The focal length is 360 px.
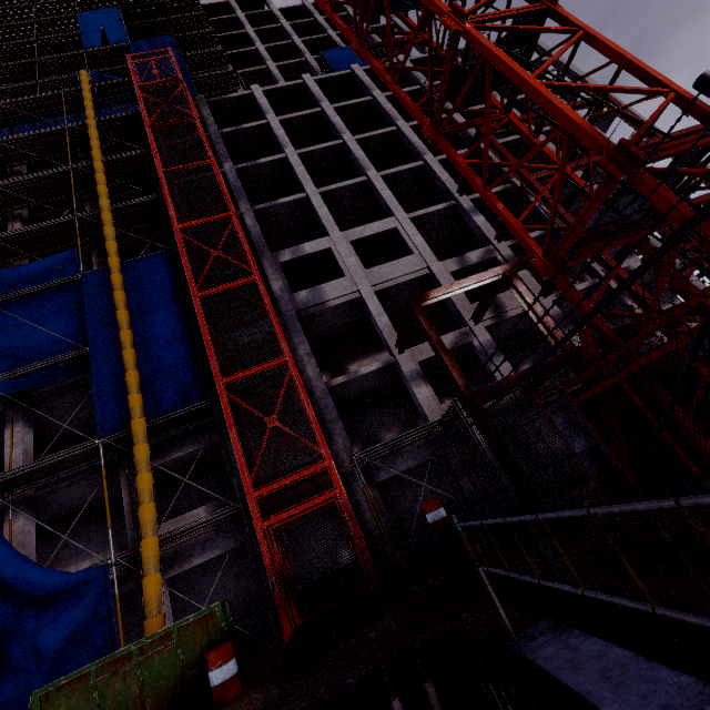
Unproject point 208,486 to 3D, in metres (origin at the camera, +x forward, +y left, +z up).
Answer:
(17.38, 7.19, -6.43)

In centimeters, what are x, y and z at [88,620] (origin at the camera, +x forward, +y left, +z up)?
(1012, 760, -757)

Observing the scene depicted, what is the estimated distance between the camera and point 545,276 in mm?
7414

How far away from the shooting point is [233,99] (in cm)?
2616

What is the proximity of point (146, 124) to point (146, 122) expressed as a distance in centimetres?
21

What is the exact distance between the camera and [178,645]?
7.93 metres

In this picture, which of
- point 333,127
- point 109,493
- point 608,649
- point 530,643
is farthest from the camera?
point 333,127

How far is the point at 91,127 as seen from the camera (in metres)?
19.8

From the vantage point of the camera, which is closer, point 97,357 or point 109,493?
point 97,357

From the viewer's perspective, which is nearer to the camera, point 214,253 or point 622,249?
point 214,253

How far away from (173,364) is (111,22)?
1670 inches

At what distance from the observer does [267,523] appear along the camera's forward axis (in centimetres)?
1037

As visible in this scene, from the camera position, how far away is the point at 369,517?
42.9 ft

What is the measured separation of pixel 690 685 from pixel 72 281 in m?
20.9

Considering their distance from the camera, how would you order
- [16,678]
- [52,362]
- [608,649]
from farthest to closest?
[52,362] > [16,678] > [608,649]

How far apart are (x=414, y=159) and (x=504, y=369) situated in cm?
1949

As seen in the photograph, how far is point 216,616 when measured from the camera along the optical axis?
838 cm

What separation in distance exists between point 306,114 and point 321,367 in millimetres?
18516

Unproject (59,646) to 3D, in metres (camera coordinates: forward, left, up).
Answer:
(9.73, 8.11, -7.99)

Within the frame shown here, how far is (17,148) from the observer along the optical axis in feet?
68.1

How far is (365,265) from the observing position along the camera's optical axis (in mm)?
22672

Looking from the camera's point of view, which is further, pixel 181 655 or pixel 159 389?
pixel 159 389

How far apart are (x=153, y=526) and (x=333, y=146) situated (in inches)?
928
